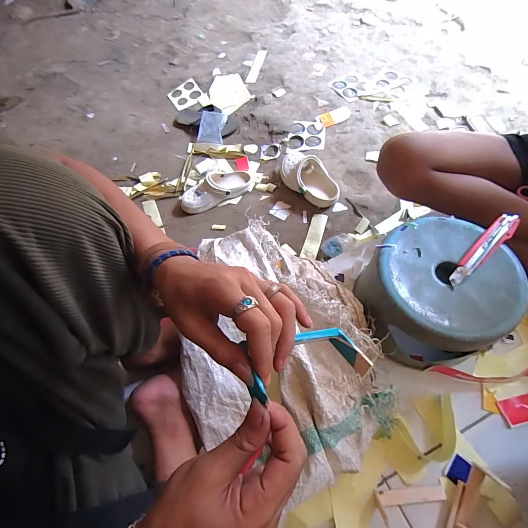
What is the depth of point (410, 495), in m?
0.475
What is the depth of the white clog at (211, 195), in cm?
100.1
